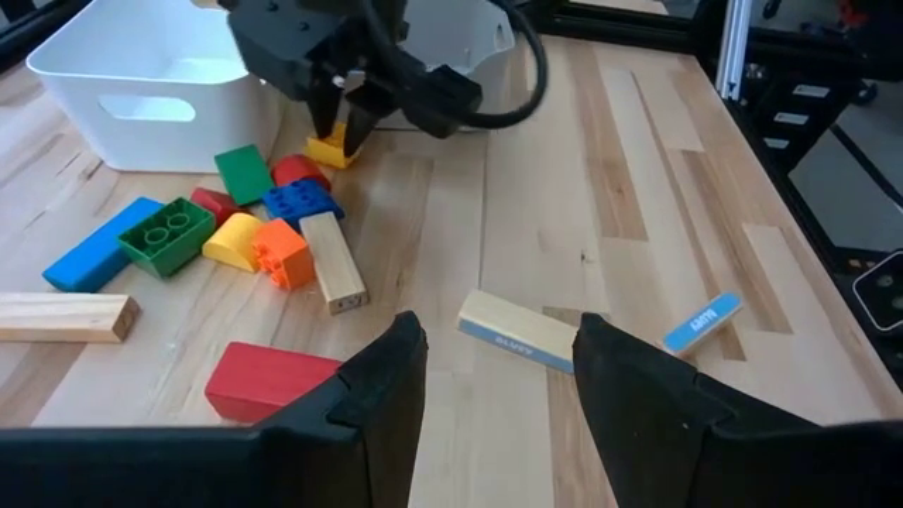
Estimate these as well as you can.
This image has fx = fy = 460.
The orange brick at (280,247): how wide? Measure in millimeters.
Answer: 28
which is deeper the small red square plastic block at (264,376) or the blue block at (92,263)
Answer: blue block
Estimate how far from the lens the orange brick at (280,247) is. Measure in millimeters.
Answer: 277
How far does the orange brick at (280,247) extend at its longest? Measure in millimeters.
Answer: 44
